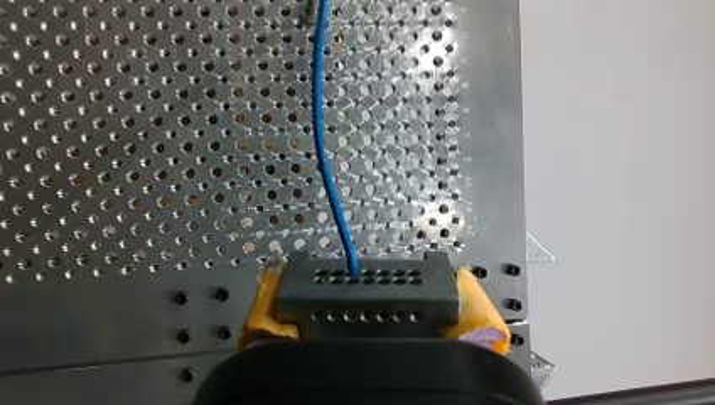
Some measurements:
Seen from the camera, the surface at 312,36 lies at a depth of 39.0 cm.
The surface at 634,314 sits 49.0 cm from the camera.
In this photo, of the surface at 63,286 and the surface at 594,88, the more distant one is the surface at 594,88.
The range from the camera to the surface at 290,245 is 40.3 cm.
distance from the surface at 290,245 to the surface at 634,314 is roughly 33.9 cm
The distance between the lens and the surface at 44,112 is 36.8 cm.
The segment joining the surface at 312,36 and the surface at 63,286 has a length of 26.4 cm.
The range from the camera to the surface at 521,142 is 42.7 cm.
